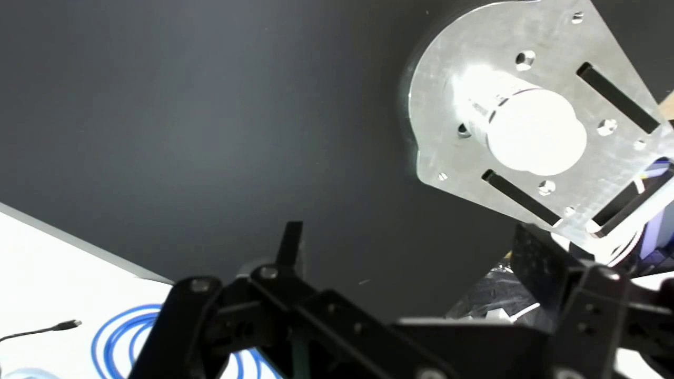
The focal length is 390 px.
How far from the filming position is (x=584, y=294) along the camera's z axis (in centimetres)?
9.8

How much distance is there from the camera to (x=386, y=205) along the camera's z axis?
1.281ft

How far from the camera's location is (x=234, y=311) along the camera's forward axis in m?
0.110

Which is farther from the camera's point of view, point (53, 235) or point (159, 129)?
point (53, 235)

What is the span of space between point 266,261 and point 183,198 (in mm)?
108

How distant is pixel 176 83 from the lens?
1.099 feet

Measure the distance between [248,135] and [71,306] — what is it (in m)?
0.308

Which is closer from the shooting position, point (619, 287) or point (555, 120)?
point (619, 287)

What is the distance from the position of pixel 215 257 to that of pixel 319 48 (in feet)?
0.792

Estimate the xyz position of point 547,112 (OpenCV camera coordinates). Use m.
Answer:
(0.134, -0.051, 0.249)

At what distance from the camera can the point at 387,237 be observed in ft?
1.337

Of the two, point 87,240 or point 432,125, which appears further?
point 87,240

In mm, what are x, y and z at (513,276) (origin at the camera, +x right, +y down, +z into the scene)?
(299, 146, 665)

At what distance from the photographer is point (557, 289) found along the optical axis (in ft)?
0.422

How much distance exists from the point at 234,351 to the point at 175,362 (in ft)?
0.120

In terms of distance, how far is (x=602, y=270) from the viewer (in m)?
0.117

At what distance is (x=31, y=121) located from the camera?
1.139ft

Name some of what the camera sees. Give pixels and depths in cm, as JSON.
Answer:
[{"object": "silver plate", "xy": [435, 120], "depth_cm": 33.3}, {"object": "table", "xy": [210, 131], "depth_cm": 35.4}, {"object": "bottle", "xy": [536, 131], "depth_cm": 24.8}]
